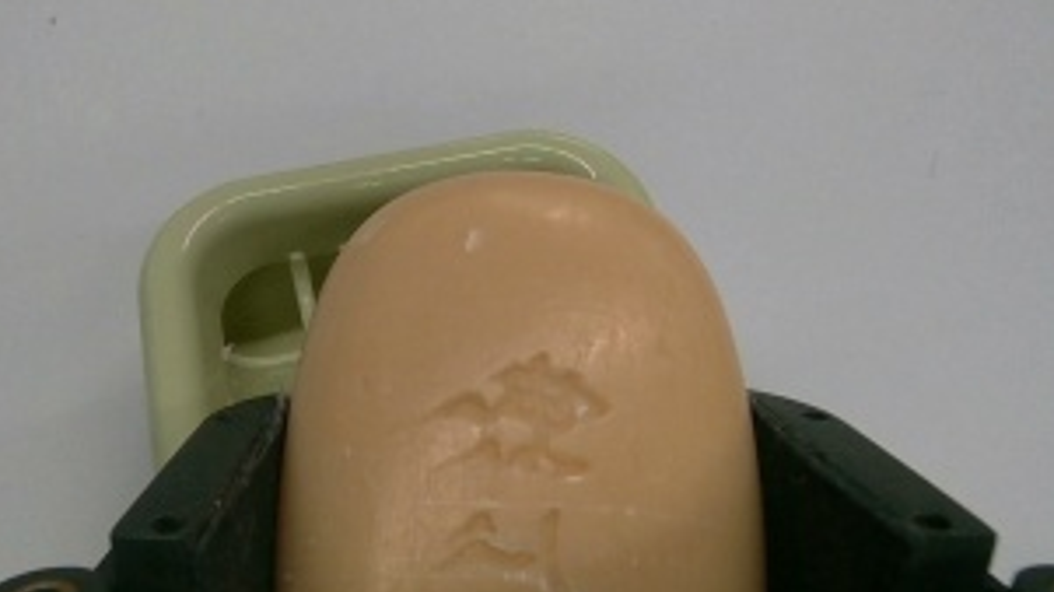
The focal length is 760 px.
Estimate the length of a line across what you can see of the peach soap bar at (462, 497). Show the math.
True size ≈ 5.0 cm
Edges: (281, 497), (758, 497)
Size in pixels = 758 − 281 = 477 px
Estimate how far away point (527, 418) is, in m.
0.073
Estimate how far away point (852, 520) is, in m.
0.070
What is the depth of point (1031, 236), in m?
0.165
